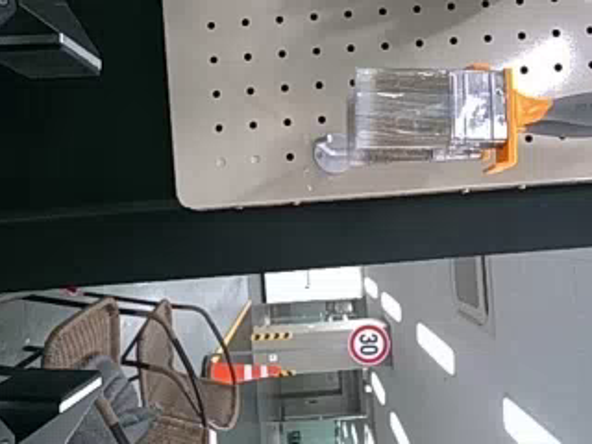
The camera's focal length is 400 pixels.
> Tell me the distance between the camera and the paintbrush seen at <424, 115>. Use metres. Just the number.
0.25
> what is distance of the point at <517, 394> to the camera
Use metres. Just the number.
2.83
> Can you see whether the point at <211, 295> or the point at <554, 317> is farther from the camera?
point at <211, 295>
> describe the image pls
A sideways view of a paintbrush with an orange and grey handle held against a perforated beige panel, with wicker chairs, a traffic cone and a speed limit sign in the background.
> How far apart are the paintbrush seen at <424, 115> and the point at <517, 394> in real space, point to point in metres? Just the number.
3.24
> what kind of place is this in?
It looks like an indoor industrial or garage-like space with strip lights on the ceiling.
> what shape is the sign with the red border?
It's round.
